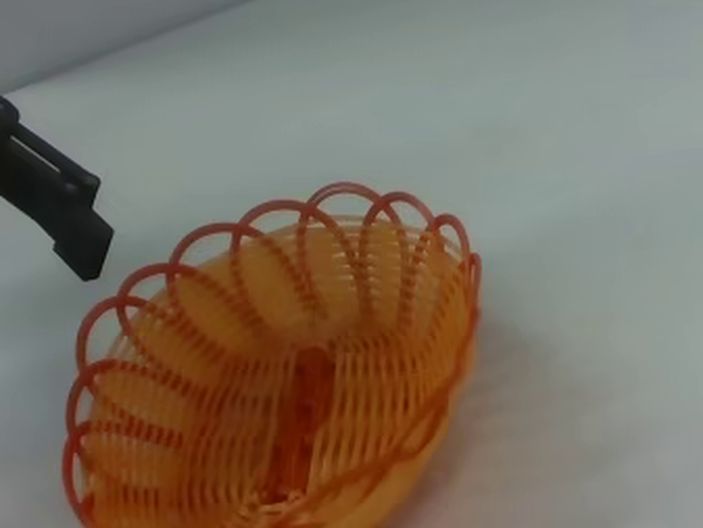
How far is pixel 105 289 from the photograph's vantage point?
582 millimetres

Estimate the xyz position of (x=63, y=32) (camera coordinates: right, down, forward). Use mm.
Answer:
(-196, -158, 862)

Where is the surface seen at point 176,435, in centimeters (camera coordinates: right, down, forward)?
(-6.2, 6.1, 44.7)

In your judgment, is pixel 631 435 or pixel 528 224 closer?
pixel 631 435

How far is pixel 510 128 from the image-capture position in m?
0.620

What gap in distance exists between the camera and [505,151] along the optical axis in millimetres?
601

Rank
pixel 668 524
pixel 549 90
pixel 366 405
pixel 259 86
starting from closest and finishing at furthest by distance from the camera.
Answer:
pixel 668 524 → pixel 366 405 → pixel 549 90 → pixel 259 86

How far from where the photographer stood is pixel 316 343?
48.1 centimetres

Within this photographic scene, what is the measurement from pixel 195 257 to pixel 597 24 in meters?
0.273

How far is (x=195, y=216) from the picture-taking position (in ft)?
2.047

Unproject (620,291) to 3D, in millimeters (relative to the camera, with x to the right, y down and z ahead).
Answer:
(101, 10, 479)

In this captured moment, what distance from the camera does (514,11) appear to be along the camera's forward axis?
0.755 meters

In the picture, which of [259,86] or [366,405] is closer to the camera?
[366,405]

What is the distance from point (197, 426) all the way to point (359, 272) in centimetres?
8.5

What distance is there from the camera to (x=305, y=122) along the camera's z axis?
690 millimetres

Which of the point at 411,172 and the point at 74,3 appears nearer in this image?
the point at 411,172

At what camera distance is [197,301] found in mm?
480

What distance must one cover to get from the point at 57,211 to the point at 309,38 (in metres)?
0.384

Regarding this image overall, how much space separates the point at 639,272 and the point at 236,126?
29.3 cm

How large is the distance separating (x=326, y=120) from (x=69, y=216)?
10.17 inches

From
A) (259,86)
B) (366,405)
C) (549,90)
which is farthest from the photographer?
(259,86)

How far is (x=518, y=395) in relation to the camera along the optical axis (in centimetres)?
44.0

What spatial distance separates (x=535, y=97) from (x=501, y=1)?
0.151 meters
